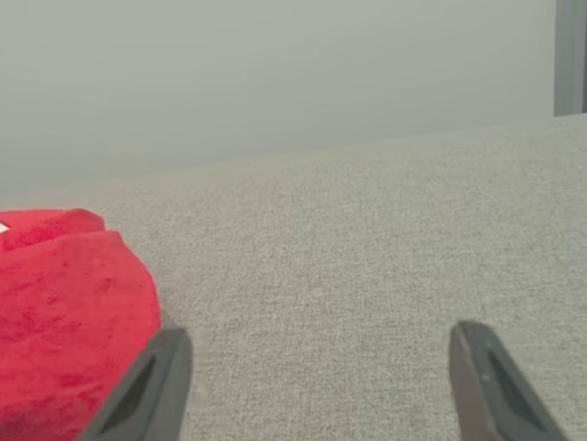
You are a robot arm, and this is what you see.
<question>Find the difference in distance from the camera, pixel (195,94) versus pixel (573,189). Report lengths in cm.</question>
<answer>I'd say 41 centimetres.</answer>
<question>camera to pixel (314,12) distance pls
Report lengths in cm.</question>
<answer>Around 66 centimetres.</answer>
<question>Tell me the distance from the viewpoint to pixel (477,83). Report lengths in cm.</question>
<answer>Looks like 68 centimetres.</answer>
<question>So how far away from us is pixel (229,264) in this picture? Report lengths in cm.</question>
<answer>It's about 31 centimetres away.</answer>
<question>Say the depth of pixel (392,333). Report lengths in cm.</question>
<answer>Around 24 centimetres.</answer>
<question>Compute the depth of pixel (220,367) in camera coordinates. Report lengths in cm.</question>
<answer>Depth: 24 centimetres.</answer>
<question>What distance separates pixel (195,94) from pixel (229,264)? Report lengths in cm.</question>
<answer>Looks like 45 centimetres.</answer>
